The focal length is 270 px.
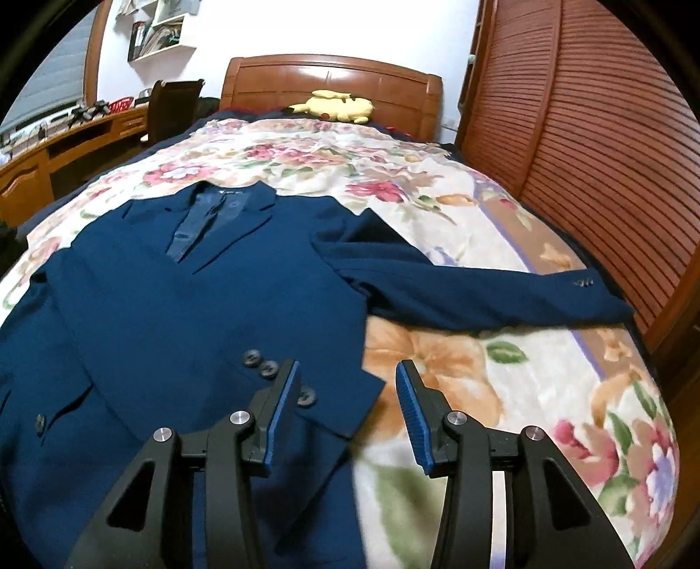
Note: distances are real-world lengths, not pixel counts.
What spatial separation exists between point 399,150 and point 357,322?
104.1cm

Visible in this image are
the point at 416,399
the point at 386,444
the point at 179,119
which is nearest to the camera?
the point at 416,399

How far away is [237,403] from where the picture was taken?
15.7 centimetres

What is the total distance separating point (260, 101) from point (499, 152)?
4.649ft

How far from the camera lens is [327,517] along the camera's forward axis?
0.11 m

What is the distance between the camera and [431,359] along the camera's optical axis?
0.24 meters

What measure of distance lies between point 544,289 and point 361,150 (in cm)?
86.2

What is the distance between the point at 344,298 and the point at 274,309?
6.3 centimetres

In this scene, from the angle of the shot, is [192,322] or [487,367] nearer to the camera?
[192,322]

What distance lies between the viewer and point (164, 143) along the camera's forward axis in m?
0.86

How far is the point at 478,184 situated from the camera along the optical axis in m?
0.57

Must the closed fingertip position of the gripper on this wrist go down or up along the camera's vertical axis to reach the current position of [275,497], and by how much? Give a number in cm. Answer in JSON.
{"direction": "down", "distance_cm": 6.6}

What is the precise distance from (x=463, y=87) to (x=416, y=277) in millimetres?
1843

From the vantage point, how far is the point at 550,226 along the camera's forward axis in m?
0.52

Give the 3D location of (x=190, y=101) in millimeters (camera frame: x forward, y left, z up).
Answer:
(980, 863, 1073)

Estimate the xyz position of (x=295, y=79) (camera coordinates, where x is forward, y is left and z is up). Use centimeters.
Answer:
(124.8, 33.4, 136.5)

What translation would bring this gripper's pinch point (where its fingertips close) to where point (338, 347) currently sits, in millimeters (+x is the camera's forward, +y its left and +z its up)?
(78, 9, -1)

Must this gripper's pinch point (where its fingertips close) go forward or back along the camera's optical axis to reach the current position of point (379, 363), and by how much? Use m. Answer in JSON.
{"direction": "forward", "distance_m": 0.092}

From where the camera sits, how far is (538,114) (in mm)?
575

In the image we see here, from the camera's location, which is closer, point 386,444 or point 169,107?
point 386,444

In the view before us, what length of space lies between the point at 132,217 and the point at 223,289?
0.935 ft

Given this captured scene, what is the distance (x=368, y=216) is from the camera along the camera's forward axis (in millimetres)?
306

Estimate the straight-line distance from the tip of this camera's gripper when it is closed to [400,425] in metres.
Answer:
0.09

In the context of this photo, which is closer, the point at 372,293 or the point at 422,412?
the point at 422,412

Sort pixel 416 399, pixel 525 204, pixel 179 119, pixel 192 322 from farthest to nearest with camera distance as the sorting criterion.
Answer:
pixel 179 119 > pixel 525 204 > pixel 192 322 > pixel 416 399

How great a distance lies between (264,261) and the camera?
0.28 meters

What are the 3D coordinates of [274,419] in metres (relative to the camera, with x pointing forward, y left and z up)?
(0.075, 0.023, -0.037)
